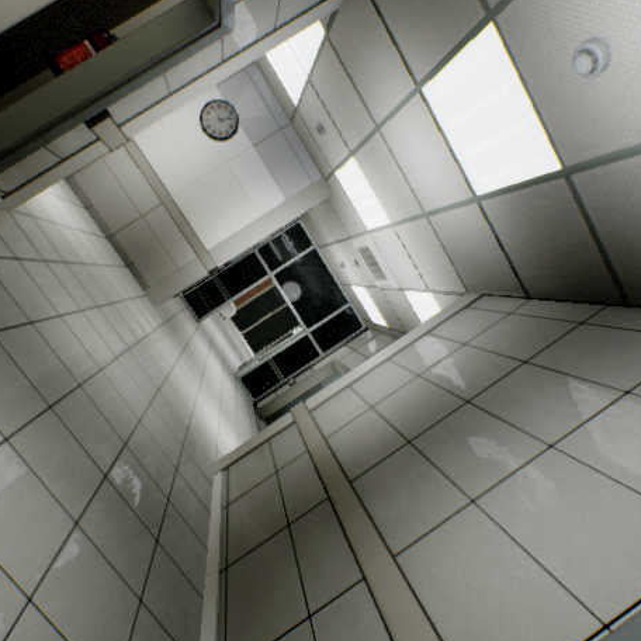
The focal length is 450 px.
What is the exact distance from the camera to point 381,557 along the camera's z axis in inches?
85.7

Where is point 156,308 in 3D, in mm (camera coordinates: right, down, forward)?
(-2550, -178, 6841)

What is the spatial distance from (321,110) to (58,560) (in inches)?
212

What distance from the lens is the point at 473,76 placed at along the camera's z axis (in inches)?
121

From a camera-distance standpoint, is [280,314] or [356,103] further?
[280,314]

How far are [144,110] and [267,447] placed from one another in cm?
311

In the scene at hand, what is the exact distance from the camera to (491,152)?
3356mm

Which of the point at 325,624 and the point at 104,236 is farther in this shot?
the point at 104,236

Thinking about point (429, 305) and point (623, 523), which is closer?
point (623, 523)

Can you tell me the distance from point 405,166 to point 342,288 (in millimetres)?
6235

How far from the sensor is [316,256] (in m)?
10.6

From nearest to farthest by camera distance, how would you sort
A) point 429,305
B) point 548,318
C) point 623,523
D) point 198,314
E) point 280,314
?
point 623,523, point 548,318, point 429,305, point 198,314, point 280,314

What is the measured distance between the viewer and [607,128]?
2.46 meters

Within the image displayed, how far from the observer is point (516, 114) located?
9.64ft

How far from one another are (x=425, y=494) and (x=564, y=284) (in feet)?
6.63

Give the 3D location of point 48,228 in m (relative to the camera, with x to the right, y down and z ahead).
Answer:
(-2.67, -0.90, 4.29)

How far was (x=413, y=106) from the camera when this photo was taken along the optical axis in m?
3.86

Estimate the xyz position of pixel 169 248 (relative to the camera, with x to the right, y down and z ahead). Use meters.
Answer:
(-2.33, -1.10, 6.80)

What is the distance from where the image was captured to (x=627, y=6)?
2.05 metres

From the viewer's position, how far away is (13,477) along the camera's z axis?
5.95 ft

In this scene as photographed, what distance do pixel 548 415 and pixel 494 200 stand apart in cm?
184

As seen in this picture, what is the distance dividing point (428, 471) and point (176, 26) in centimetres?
321

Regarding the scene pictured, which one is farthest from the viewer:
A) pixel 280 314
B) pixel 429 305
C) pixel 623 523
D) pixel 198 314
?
pixel 280 314
